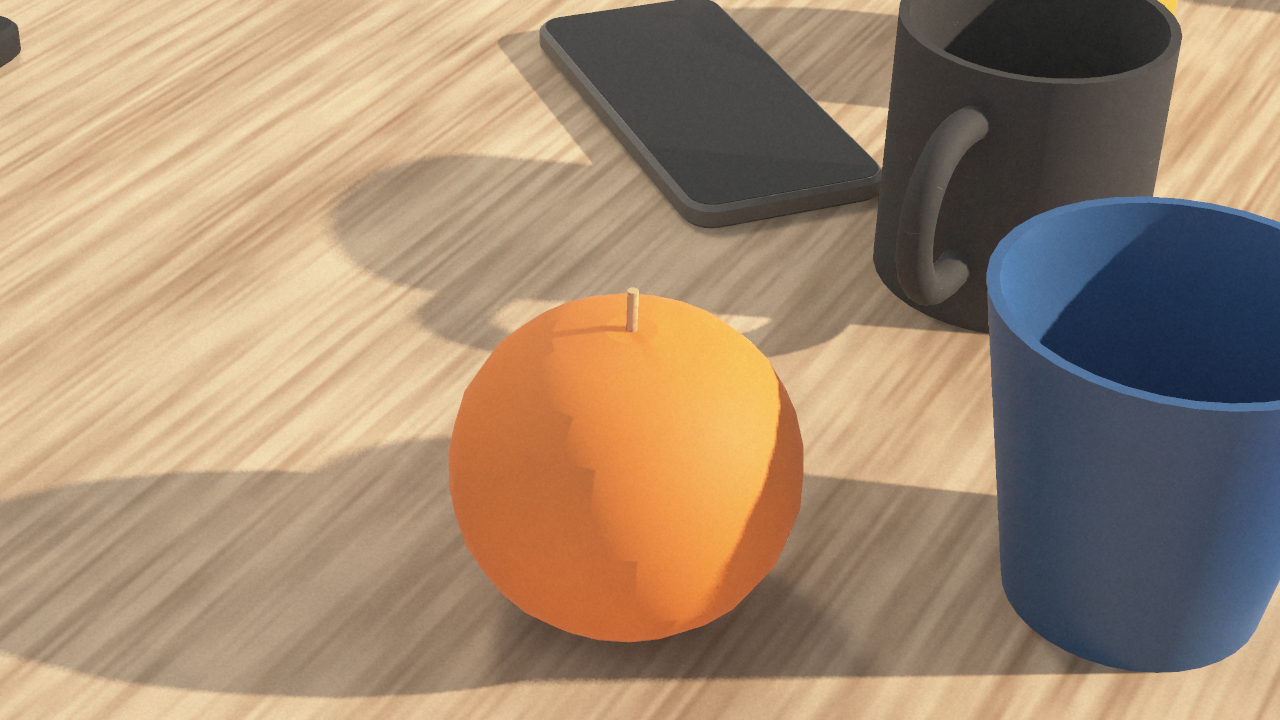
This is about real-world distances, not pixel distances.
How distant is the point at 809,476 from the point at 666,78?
0.21 meters

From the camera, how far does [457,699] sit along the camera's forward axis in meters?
0.51

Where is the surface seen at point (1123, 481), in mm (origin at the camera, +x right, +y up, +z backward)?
(104, -26, -490)

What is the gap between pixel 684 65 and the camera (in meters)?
0.76

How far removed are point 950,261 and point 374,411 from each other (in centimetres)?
16.5

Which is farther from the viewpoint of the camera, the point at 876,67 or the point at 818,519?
the point at 876,67

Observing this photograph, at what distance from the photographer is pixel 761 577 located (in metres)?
0.51

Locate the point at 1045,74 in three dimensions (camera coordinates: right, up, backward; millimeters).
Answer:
(121, 86, -681)

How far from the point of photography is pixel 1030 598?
0.53 metres

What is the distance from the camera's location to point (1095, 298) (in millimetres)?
550

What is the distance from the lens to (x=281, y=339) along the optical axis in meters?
0.63

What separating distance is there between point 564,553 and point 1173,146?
13.27 inches

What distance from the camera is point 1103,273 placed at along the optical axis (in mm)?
548

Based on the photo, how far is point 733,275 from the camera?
2.191ft

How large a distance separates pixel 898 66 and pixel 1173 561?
0.620 ft

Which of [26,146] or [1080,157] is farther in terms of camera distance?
[26,146]

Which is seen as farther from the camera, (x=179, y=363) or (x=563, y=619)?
(x=179, y=363)

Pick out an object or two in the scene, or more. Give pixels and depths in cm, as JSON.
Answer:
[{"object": "cup", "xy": [1120, 469], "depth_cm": 48.8}, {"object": "mug", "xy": [1011, 131], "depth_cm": 61.1}]
